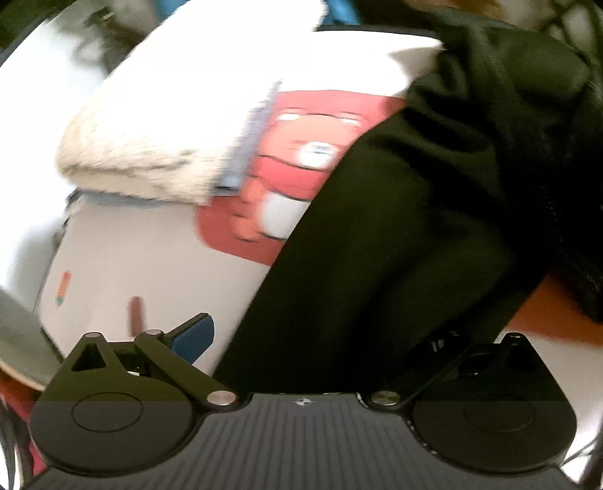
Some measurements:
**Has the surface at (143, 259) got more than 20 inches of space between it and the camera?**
nope

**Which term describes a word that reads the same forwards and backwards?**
A palindrome.

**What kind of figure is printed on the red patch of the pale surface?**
The red patch bears a cartoon animal resembling a bear.

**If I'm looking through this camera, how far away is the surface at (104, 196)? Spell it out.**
twelve inches

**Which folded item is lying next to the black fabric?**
The white towel.

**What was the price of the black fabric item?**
The photo cannot show that.

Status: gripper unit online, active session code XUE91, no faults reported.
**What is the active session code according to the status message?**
The active session code is XUE91.

